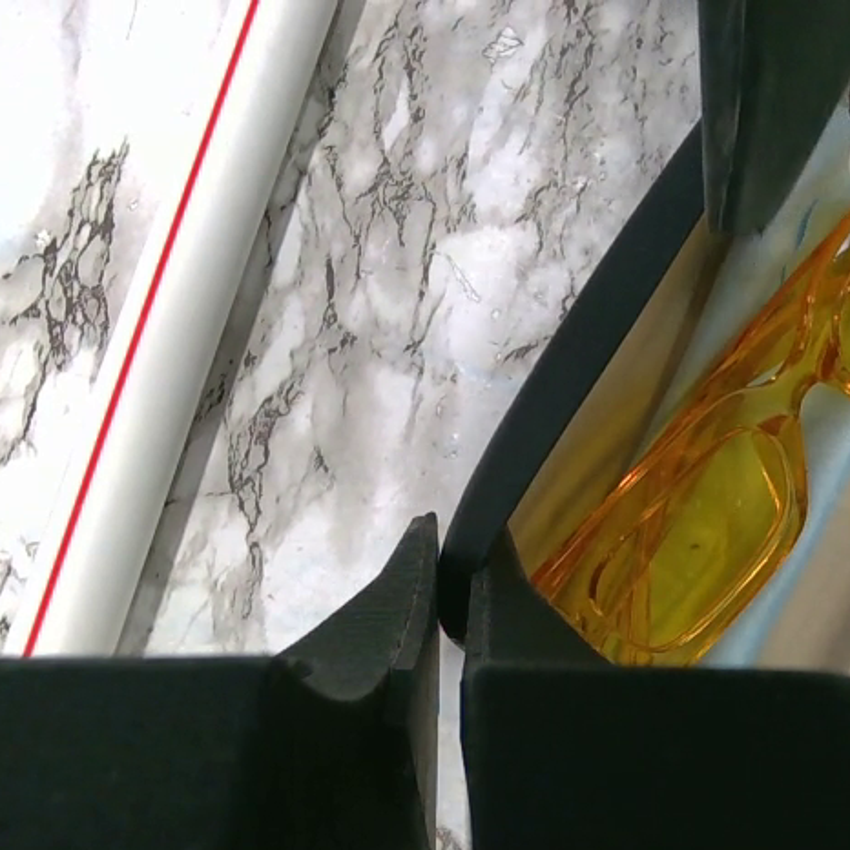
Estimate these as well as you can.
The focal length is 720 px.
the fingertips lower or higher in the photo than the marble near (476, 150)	lower
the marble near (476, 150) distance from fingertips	118 mm
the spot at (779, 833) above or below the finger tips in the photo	below
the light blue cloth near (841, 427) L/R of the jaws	right
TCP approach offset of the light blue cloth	29 mm
